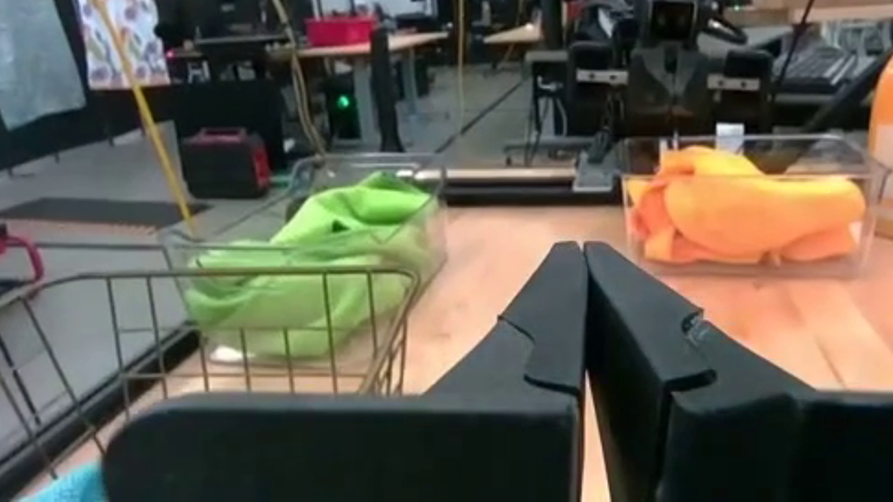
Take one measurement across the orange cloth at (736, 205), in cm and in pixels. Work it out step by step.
Physical size ~ 21.3 cm
Edges: (628, 203), (863, 208)
Apparent size = sqrt((863 - 628)**2 + (208 - 203)**2) = 235 px
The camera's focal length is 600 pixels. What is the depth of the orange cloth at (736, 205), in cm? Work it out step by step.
Distance = focal length * physical size / apparent size = 600 * 21.3 / 235 = 54.4 cm
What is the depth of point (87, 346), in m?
2.294
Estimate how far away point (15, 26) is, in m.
5.050
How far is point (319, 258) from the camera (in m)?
0.500
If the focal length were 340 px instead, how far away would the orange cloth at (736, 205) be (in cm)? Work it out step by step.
Distance = focal length * physical size / apparent size = 340 * 21.3 / 235 = 30.8 cm
